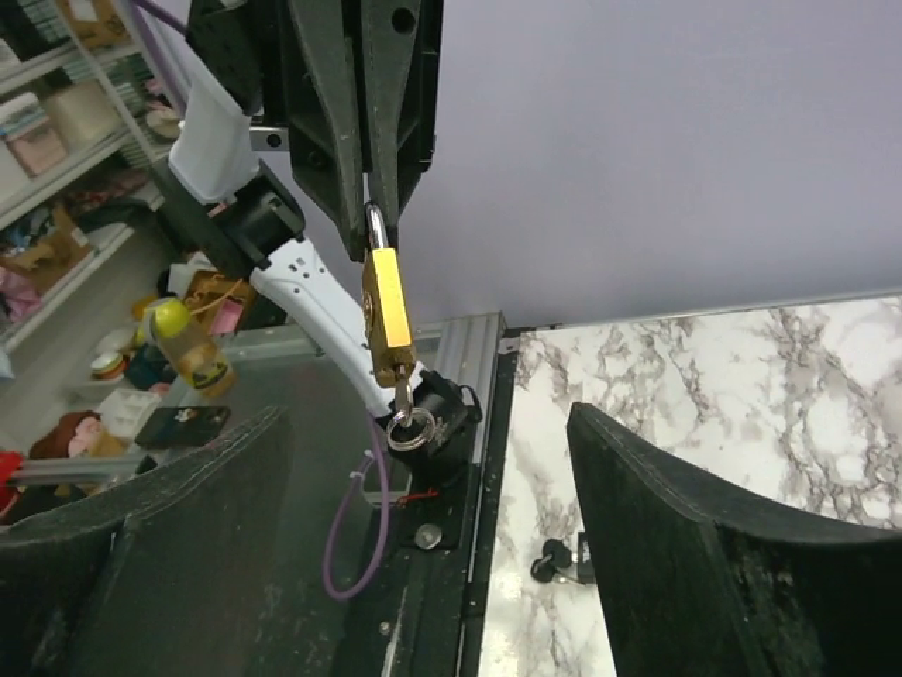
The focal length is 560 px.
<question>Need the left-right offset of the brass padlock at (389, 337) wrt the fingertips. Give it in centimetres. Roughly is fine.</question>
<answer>left 1</answer>
